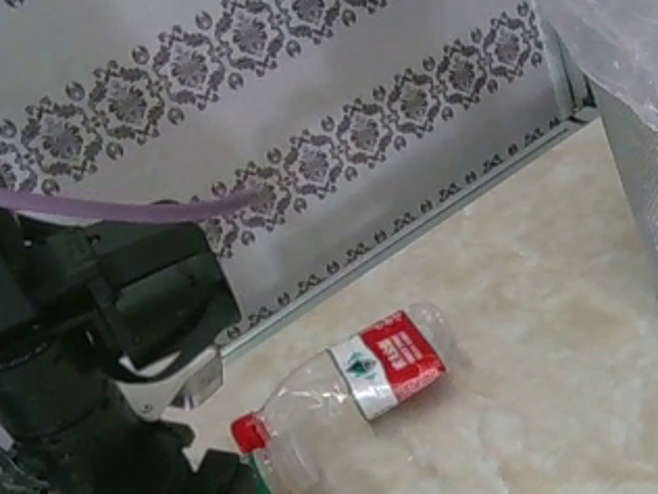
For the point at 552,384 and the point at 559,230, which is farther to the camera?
the point at 559,230

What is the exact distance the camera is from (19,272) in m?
0.365

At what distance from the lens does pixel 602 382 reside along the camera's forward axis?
522mm

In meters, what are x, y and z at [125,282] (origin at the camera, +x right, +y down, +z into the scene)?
(-0.091, 0.017, 0.389)

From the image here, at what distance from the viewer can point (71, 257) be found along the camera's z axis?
380 mm

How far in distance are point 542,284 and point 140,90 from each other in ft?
1.206

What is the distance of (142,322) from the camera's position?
390 mm

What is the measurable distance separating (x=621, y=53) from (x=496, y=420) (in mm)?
265

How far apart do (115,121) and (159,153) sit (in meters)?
0.044

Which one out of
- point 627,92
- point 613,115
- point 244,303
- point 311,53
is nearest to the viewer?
point 627,92

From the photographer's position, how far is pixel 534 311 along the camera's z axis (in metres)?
0.609

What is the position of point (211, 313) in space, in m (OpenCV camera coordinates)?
(-0.057, 0.033, 0.413)

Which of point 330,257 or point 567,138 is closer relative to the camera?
point 567,138

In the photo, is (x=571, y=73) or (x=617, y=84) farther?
(x=571, y=73)

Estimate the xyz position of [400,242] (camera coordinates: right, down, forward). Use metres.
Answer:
(0.071, -0.003, 0.799)

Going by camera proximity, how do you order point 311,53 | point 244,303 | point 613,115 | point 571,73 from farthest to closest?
point 571,73 → point 244,303 → point 311,53 → point 613,115

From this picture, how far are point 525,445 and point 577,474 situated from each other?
0.044m

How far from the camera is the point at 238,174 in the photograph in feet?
2.559

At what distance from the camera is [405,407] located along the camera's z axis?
584 mm

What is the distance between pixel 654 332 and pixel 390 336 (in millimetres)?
186

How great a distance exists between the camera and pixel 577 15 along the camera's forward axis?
380 mm

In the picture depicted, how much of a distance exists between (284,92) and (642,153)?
0.409 m

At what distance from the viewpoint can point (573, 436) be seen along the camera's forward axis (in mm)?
496
